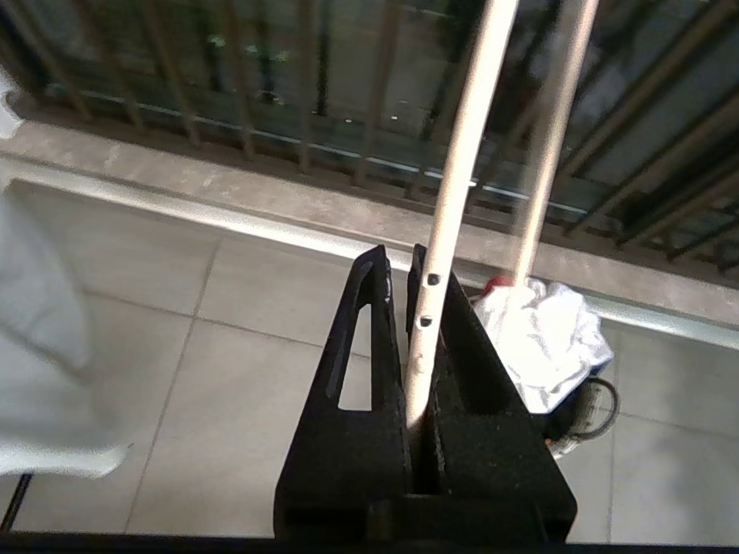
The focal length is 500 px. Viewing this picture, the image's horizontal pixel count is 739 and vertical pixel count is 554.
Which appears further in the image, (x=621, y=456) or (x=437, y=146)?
(x=621, y=456)

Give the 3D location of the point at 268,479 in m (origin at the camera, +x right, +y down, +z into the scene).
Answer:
(-0.258, 0.514, 1.250)

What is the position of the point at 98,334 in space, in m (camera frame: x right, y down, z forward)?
(-0.721, 0.152, 1.295)

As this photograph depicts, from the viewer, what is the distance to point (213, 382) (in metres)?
1.31

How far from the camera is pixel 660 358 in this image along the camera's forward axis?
1.46 meters

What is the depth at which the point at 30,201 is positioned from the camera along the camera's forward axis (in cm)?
137.2

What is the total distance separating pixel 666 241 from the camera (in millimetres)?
1179

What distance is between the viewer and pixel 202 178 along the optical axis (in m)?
1.18

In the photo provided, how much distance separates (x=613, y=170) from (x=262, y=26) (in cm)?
68.0

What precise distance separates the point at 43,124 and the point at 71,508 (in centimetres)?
94.4

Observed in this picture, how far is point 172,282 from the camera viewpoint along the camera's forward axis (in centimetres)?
137.4

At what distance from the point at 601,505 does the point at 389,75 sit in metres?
1.21

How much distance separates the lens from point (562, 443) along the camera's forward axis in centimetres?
103.3

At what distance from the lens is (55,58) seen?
99.7 cm

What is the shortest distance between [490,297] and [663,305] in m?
0.51

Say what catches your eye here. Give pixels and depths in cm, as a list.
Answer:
- garment [541, 338]: 97.6 cm
- laundry basket [584, 416]: 104.0 cm

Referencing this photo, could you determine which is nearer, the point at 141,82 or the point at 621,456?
the point at 141,82
